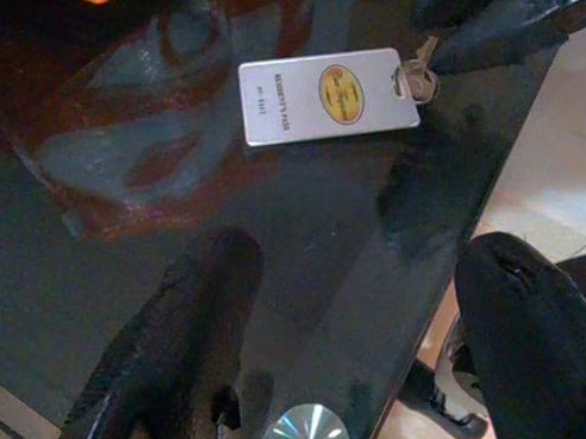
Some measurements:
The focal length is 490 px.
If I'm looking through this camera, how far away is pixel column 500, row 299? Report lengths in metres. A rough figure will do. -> ~0.08 m.
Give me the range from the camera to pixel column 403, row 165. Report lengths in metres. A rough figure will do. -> ~0.24 m.
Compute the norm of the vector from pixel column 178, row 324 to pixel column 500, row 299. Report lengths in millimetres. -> ~53 mm.
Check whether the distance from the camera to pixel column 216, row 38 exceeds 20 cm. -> Yep.
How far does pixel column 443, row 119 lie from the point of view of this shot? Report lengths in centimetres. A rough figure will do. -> ~25 cm.
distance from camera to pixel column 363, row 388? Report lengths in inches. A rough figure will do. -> ~8 in.
